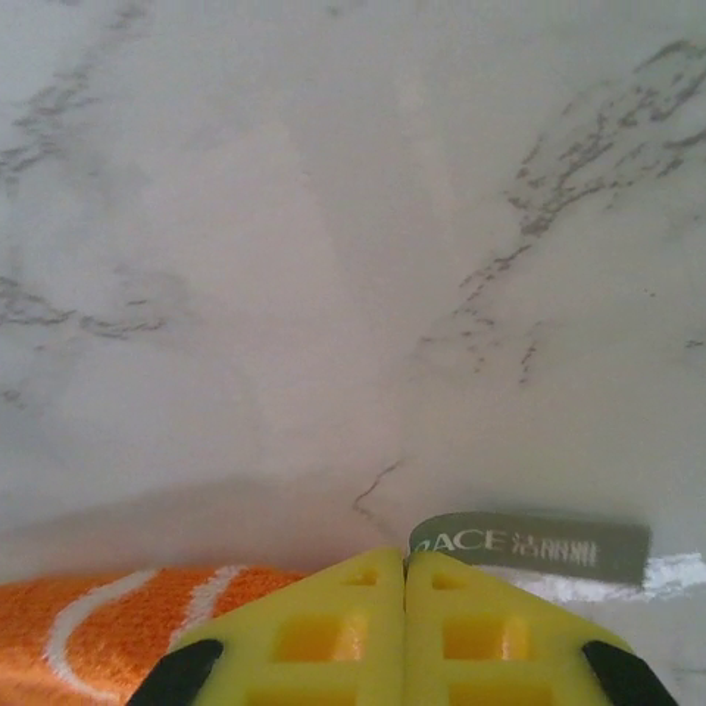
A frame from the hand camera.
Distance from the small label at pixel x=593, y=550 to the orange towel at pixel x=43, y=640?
approx. 0.115m

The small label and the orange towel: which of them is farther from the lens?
the orange towel

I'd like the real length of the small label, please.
approx. 0.041m

